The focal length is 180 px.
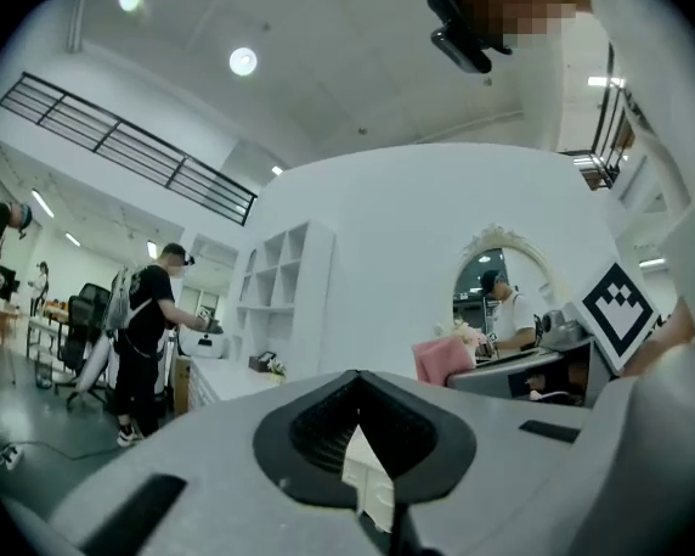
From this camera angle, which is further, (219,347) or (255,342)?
(219,347)

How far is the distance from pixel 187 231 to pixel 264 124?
285.6cm

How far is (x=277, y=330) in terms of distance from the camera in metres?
1.53

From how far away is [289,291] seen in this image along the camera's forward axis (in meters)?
1.35

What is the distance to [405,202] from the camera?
3.649 ft

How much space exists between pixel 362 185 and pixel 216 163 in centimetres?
328.1

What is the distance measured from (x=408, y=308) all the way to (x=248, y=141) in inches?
180.70

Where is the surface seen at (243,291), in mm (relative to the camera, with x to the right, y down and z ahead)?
(-1002, 127, 1642)

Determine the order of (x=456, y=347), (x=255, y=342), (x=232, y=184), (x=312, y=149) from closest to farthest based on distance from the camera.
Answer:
(x=456, y=347) → (x=255, y=342) → (x=232, y=184) → (x=312, y=149)

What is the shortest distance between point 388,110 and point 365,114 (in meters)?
0.54

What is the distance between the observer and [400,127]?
363.3 cm

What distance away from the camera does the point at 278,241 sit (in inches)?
63.01

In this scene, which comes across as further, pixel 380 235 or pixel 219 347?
pixel 219 347

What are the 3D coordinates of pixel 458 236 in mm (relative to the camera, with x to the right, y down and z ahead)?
(570, -215, 840)

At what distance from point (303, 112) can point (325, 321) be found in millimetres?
4720

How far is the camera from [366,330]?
1.01m

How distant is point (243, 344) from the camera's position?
1.39 metres

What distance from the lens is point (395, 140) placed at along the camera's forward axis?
3.98 meters

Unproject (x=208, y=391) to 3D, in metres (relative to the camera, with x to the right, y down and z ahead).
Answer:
(-0.789, 0.632, 0.796)

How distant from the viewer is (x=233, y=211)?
9.742 ft

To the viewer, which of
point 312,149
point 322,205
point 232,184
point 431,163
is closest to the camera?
point 431,163

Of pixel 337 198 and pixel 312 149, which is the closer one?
pixel 337 198

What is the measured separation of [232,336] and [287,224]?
1.33 meters
